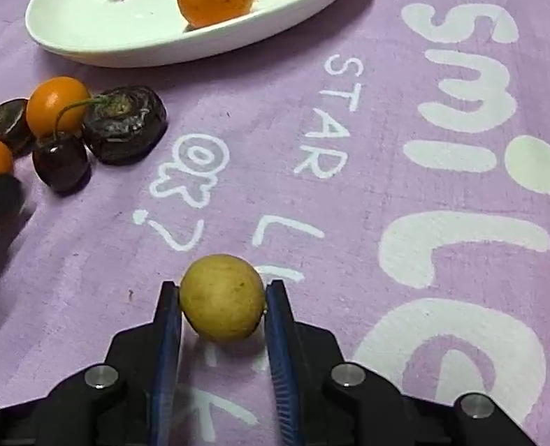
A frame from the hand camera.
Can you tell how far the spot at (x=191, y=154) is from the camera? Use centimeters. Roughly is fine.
19 centimeters
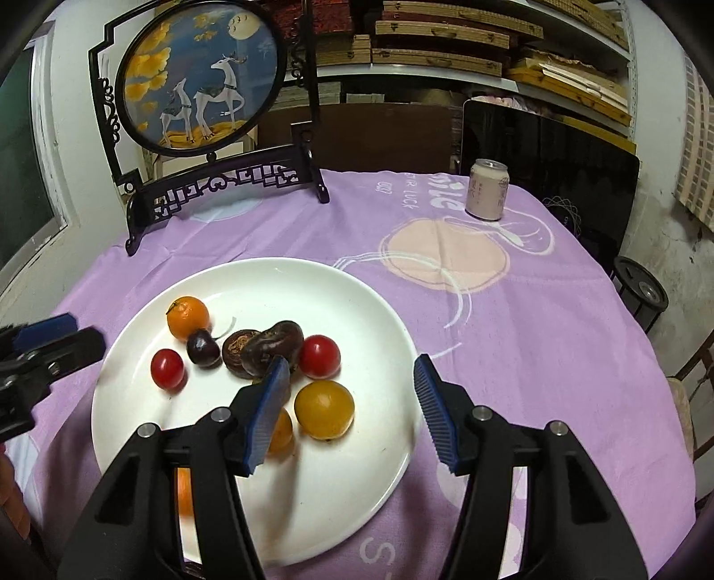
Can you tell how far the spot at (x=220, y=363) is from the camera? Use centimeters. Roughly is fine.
20 centimeters
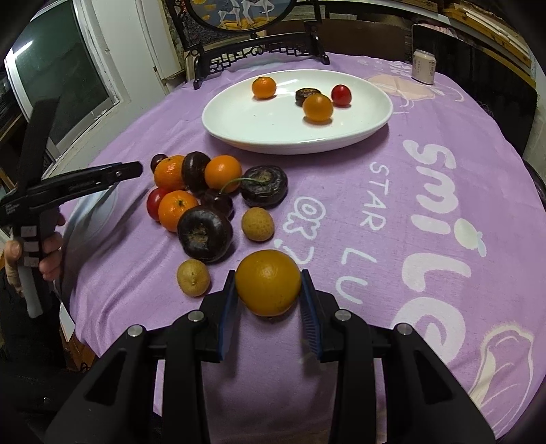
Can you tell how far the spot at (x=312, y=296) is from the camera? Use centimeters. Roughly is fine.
9 centimeters
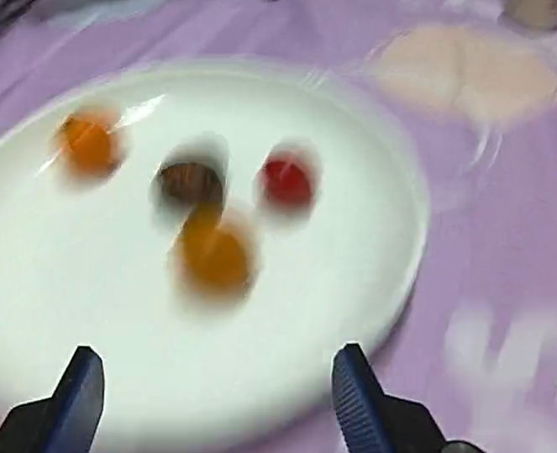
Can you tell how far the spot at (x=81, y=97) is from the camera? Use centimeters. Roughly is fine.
32 centimeters
